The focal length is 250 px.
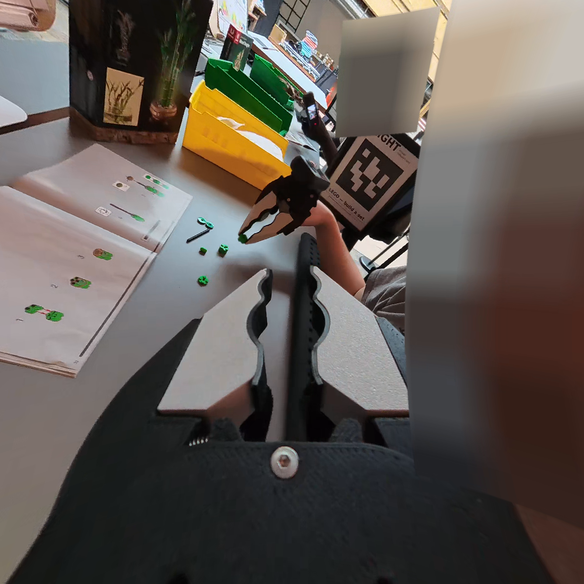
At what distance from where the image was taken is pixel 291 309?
1.576 feet

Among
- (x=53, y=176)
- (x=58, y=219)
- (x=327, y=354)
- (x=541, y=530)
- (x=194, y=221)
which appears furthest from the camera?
(x=194, y=221)

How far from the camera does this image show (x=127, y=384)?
71mm

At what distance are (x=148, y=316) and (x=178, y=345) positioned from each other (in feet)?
0.89

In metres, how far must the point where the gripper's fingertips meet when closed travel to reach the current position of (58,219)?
0.34

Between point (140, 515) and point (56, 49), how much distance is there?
35.23 inches

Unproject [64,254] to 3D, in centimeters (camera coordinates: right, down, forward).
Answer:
(-27.1, -4.4, 29.2)

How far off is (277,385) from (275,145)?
71.0 cm

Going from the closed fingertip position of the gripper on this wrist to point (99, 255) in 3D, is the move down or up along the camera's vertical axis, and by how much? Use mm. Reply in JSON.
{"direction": "up", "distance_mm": 32}

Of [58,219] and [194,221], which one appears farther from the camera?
[194,221]

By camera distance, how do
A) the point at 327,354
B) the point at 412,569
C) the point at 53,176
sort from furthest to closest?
the point at 53,176, the point at 327,354, the point at 412,569

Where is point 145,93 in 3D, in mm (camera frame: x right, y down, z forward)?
(-268, -363, 447)

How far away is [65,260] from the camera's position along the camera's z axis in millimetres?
289

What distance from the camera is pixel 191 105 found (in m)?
0.53

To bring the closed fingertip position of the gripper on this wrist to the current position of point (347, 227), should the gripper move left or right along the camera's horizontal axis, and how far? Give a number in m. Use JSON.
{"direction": "right", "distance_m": 0.200}

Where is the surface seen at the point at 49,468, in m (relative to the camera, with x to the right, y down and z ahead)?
(-0.195, 0.142, 0.197)

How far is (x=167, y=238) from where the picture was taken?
401 millimetres

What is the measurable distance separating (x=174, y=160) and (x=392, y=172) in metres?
0.60

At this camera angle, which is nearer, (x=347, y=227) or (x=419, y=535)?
(x=419, y=535)

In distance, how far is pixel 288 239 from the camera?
63.3 centimetres

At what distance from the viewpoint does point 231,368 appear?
2.95 inches

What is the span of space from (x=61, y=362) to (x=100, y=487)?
26.5cm

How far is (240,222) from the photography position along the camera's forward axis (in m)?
0.55

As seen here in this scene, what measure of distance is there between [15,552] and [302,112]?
1.53 meters

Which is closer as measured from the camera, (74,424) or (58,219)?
(74,424)

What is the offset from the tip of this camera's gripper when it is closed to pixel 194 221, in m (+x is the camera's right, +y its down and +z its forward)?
(-0.185, -0.121, 0.315)

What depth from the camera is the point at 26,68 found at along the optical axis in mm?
446
